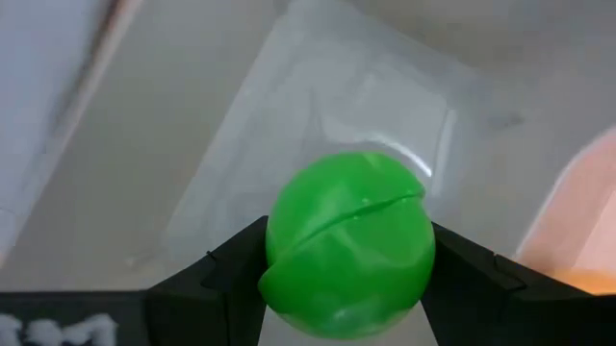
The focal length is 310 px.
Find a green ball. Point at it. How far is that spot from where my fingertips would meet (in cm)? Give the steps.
Where the fingertips would meet: pixel (339, 228), depth ≈ 10.9 cm
Green ball: pixel (349, 235), depth ≈ 7.2 cm
Forward = object depth − fingertip depth = 7.2 − 10.9 = -3.7 cm
Right of the fingertips ≈ -0.1 cm
Down from the fingertips ≈ -0.4 cm
Straight-line distance = √(forward² + right² + down²) = √((-3.7)² + (-0.1)² + (-0.4)²) = 3.7 cm
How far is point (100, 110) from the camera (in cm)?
16.7
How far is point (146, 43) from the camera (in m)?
0.163
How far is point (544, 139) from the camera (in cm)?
15.2
